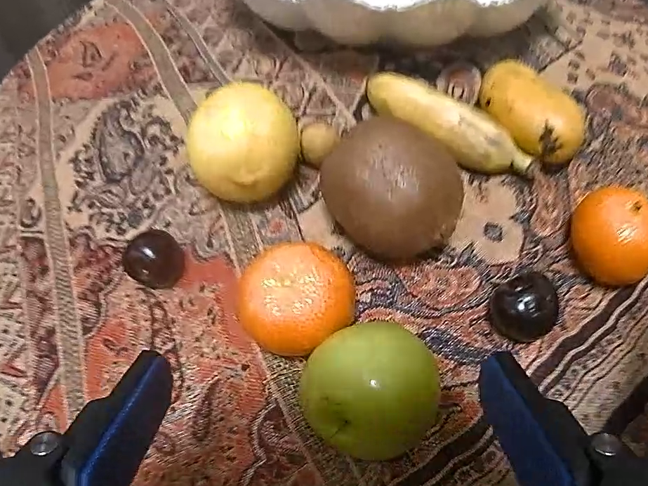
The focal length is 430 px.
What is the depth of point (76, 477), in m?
0.062
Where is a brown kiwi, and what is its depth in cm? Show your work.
Pixel: (390, 181)
Edge pixels: (343, 139), (445, 241)
Span in pixels = sqrt((445 - 343)^2 + (241 - 139)^2) = 144 px
True span ≈ 5.9 cm
Depth = focal length * true span / span in pixels = 430 * 5.9 / 144 = 17.6 cm
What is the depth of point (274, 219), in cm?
21.2
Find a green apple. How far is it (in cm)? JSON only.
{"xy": [371, 381], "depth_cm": 12.8}
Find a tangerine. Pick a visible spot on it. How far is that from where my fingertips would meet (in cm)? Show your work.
Where the fingertips would meet: pixel (324, 350), depth ≈ 13.1 cm
Tangerine: pixel (296, 292), depth ≈ 15.6 cm
Ahead = object depth - fingertip depth = 15.6 - 13.1 = 2.5 cm
Right of the fingertips ≈ -1.0 cm
Down from the fingertips ≈ -1.5 cm
Distance = sqrt(ahead^2 + right^2 + down^2) = sqrt(2.5^2 + (-1.0)^2 + (-1.5)^2) = 3.1 cm
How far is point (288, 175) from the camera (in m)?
0.202
